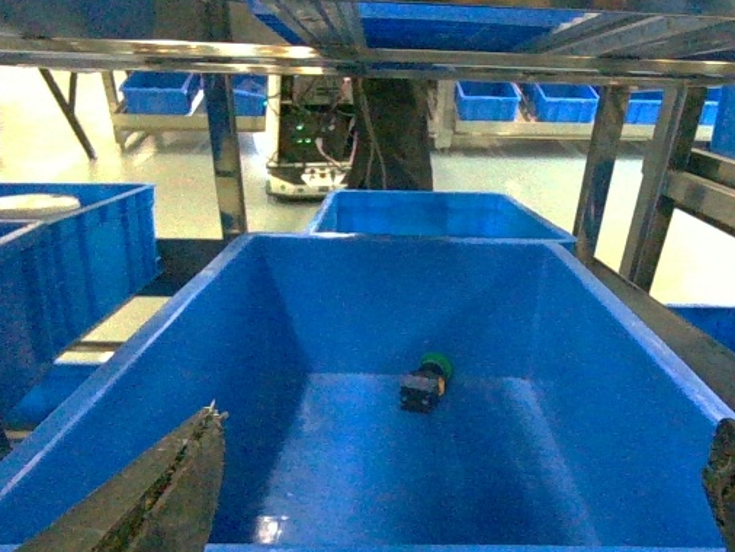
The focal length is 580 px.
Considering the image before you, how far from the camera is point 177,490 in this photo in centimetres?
8.3

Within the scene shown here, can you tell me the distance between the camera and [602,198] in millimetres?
1025

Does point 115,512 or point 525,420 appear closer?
point 115,512

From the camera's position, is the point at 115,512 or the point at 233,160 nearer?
the point at 115,512

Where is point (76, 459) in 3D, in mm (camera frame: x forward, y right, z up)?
(287, -140, -89)

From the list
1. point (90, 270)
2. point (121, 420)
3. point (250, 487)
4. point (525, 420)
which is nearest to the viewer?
point (121, 420)

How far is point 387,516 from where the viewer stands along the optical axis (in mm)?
465

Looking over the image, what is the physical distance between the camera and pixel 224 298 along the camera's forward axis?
53.1 centimetres

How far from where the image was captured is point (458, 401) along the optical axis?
62.9 cm

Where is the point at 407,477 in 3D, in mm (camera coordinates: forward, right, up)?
(513, 36, -180)

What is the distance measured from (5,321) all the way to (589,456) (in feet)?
1.866

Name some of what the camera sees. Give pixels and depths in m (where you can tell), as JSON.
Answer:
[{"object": "shelf", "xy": [371, 47]}, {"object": "green button", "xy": [427, 378], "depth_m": 0.616}]

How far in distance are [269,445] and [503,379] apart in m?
0.281

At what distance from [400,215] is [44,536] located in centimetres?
101.6

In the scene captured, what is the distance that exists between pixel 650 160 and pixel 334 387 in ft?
2.267

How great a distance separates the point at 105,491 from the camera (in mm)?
78

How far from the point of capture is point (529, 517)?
0.456 m

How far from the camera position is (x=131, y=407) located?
1.127ft
